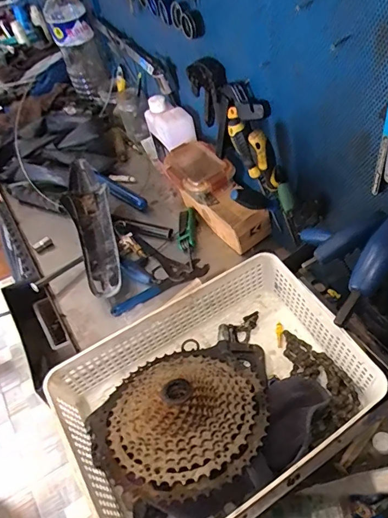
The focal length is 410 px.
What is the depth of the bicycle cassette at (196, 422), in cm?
47.3
